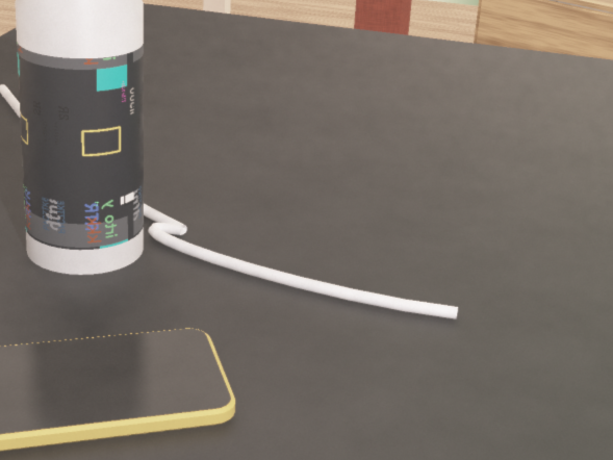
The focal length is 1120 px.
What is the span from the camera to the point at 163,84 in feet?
3.02

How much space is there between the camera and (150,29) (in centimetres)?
106.8

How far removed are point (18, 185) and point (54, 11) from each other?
0.19 metres

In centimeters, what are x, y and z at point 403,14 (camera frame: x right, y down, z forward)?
(19.0, -42.5, 218.9)

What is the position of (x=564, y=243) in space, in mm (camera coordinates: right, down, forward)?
(160, 8, 691)

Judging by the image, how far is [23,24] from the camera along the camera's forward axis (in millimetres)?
568

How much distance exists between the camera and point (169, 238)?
650 millimetres

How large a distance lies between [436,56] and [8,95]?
0.40 meters

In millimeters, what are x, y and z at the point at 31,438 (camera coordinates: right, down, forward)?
(-115, 87, 472)

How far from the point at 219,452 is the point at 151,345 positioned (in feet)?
0.26

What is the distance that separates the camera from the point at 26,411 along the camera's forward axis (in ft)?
1.59

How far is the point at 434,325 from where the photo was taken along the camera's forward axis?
589 millimetres

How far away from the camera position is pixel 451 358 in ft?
1.83

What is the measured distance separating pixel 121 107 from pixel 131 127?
0.050 feet

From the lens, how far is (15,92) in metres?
0.88

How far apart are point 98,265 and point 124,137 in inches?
2.91

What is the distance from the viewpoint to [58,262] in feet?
2.02
